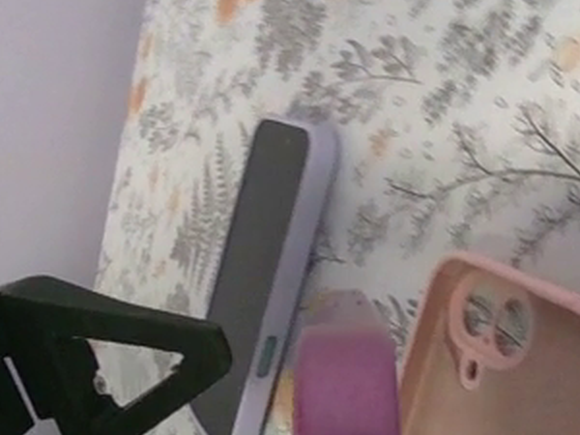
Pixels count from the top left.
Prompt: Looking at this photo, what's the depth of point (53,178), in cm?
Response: 72.2

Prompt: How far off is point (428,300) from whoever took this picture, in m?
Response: 0.251

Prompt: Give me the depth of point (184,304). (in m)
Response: 0.484

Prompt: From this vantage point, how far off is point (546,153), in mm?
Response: 233

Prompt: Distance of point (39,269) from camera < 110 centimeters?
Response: Yes.

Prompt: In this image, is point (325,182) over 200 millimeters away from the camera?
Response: Yes.

